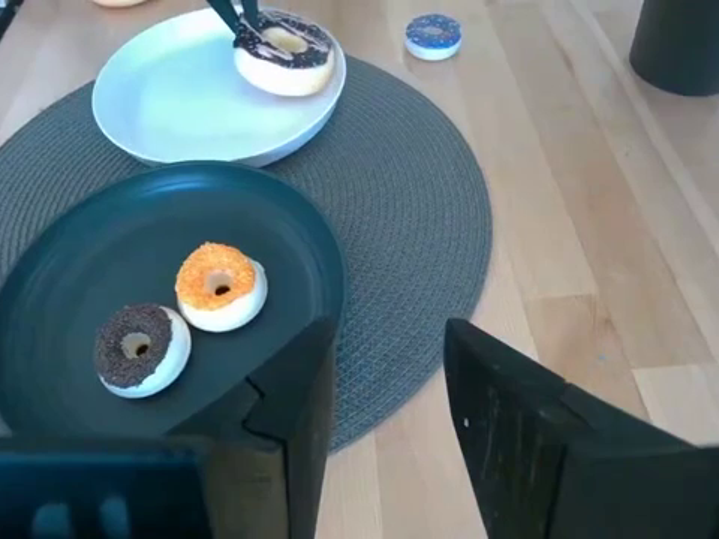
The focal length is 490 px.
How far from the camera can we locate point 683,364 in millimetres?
263

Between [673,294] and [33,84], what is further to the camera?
[33,84]

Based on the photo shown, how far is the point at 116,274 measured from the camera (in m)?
0.288

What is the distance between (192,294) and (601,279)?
23.7 centimetres

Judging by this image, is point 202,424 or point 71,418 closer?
point 202,424

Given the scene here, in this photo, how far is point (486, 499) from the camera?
3.40 inches

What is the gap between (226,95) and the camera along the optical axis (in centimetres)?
38.2

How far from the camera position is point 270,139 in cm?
35.1

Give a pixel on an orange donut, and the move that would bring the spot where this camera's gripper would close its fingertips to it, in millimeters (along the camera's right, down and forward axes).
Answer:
[220,285], offset (-86, -9, 161)

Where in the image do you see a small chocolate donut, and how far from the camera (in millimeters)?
(141, 348), 247 millimeters

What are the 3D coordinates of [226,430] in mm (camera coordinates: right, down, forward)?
(-16, 20, 60)

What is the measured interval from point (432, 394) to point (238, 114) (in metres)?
0.253

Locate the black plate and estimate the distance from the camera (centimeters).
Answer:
[65,285], 28.2 centimeters

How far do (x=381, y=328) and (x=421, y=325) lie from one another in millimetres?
23

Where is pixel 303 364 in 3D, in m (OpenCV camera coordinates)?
(-0.009, 0.016, 0.080)

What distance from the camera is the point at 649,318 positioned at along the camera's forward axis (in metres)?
0.278

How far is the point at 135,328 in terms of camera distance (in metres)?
0.247

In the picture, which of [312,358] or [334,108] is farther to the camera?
[334,108]

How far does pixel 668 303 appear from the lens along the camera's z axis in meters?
0.283

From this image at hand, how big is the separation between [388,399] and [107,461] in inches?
9.04
